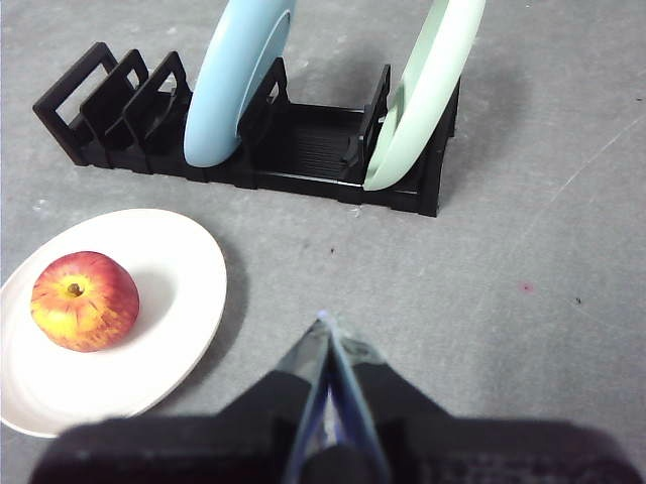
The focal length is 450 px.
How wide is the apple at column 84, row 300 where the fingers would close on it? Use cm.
I'd put it at 7.5 cm.
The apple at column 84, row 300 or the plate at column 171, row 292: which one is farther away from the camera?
The plate is farther.
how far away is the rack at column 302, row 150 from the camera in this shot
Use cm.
47.6 cm or so.
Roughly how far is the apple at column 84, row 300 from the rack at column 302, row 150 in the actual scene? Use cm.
Looks like 25.1 cm.
